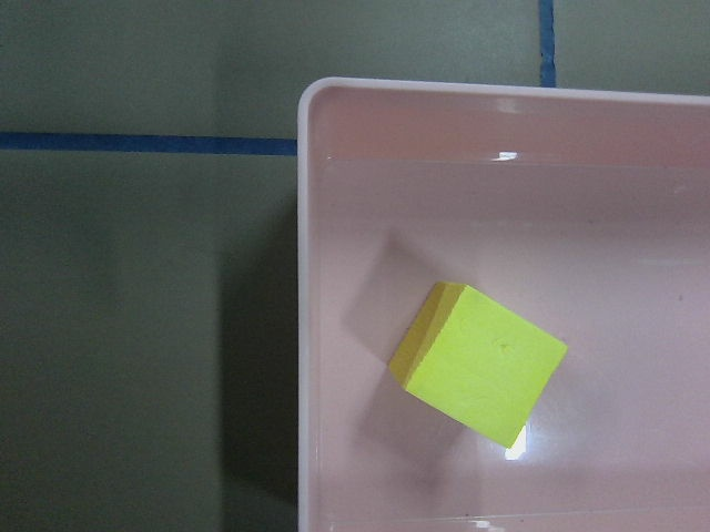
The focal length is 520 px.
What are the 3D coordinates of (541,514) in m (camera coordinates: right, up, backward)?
(0.117, -0.155, -0.324)

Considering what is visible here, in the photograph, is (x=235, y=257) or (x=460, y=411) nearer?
(x=460, y=411)

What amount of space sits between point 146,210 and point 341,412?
0.17 meters

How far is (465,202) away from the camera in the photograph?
321mm

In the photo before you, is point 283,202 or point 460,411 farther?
point 283,202

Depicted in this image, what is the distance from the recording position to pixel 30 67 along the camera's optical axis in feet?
0.98

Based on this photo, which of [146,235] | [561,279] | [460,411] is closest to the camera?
[460,411]

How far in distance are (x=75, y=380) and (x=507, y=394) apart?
0.796ft

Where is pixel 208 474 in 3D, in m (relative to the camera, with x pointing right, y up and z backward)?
(-0.087, -0.122, -0.306)

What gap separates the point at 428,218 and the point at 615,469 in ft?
0.66

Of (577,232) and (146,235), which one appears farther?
(577,232)

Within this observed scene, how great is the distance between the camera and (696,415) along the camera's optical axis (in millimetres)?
334

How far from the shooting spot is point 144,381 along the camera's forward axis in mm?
303

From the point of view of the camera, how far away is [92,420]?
300mm

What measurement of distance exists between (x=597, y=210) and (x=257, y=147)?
216mm

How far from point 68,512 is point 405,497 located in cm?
19.8

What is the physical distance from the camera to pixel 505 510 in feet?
1.06

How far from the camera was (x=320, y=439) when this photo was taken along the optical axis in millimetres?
310

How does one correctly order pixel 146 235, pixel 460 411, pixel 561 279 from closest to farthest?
pixel 460 411 < pixel 146 235 < pixel 561 279

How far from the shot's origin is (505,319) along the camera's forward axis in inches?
10.31

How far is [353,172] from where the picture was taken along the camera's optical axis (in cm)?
31.4

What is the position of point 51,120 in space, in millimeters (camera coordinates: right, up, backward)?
(-177, 87, -300)

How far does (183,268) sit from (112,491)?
0.448ft
